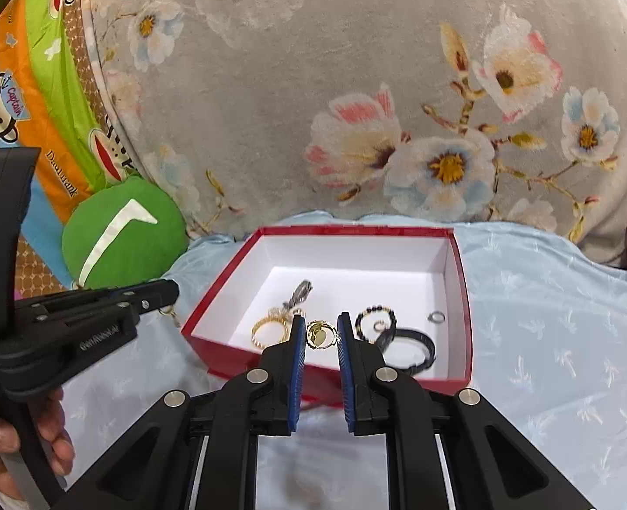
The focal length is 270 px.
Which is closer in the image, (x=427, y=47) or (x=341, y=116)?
(x=427, y=47)

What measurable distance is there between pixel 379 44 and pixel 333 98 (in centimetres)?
12.0

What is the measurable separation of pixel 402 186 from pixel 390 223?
7.8 centimetres

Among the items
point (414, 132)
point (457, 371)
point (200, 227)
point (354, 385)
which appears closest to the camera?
point (354, 385)

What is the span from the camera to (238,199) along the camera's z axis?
0.584 m

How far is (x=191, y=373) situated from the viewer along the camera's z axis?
34.8cm

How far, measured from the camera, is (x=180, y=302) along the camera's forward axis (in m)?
0.492

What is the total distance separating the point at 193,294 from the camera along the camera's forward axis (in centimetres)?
50.7

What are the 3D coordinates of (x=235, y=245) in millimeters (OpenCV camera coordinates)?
(-179, -22, 601)

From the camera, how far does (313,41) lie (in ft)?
1.046

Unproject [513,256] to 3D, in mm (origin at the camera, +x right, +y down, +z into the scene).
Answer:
(359, 2, 391)

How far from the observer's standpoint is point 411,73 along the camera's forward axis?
1.069 ft

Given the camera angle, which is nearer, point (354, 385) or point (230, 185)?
point (354, 385)

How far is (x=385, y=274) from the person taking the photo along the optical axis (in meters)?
0.447

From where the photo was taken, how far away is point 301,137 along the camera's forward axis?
1.478 ft

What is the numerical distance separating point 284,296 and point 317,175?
0.233m

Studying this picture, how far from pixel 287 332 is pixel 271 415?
0.327 meters

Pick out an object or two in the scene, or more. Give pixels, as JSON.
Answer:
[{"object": "gold ring", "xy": [320, 335]}]
